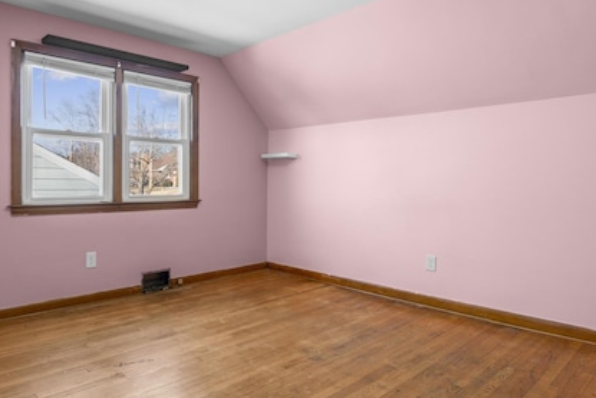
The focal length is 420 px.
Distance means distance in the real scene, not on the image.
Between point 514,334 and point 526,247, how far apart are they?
2.04 feet

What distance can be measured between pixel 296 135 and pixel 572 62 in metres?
2.64

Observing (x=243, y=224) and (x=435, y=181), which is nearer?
(x=435, y=181)

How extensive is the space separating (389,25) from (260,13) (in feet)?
3.23

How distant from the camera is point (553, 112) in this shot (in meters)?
3.04

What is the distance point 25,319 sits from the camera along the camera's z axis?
9.96ft

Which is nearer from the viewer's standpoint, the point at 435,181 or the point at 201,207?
the point at 435,181

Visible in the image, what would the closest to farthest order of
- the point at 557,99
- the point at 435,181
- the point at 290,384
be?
the point at 290,384 → the point at 557,99 → the point at 435,181

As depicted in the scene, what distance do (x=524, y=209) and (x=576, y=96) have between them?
2.75 feet

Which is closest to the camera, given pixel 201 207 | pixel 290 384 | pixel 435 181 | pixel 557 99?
pixel 290 384

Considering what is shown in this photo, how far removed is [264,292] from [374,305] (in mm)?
1005

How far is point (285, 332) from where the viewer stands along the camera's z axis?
2.96 m

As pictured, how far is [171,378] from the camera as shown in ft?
7.28

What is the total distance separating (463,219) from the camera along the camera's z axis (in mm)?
3514

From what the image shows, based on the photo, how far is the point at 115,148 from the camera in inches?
143

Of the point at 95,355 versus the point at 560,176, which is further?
the point at 560,176

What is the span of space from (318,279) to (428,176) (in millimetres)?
1619

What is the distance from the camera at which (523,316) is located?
10.5ft

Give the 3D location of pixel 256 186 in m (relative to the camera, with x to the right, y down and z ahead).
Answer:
(-0.49, -0.16, 4.87)

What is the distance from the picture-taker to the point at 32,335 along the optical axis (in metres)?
2.74

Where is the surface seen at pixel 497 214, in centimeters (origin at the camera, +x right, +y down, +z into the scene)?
(153, 12, 334)

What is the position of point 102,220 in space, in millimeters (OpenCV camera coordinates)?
(-1698, 184, 3568)

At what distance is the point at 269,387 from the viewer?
2168mm
